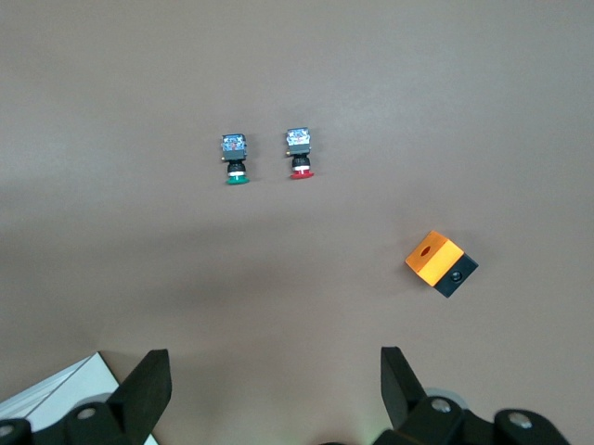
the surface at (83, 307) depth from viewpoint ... 0.650 meters
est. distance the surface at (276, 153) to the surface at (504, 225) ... 0.407 meters
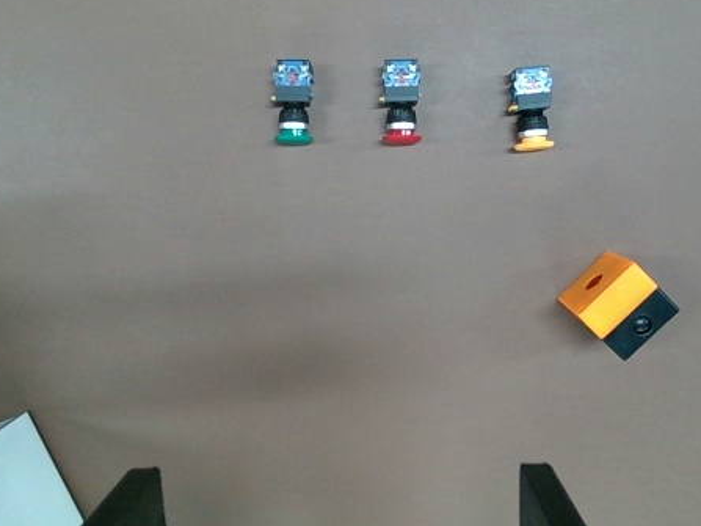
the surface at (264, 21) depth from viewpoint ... 0.597 meters
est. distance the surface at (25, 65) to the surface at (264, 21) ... 0.246 meters
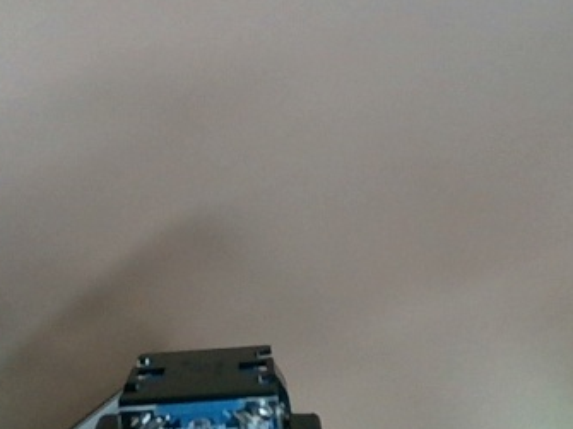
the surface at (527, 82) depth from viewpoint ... 0.477 meters
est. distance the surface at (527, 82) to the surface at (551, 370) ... 0.252 meters
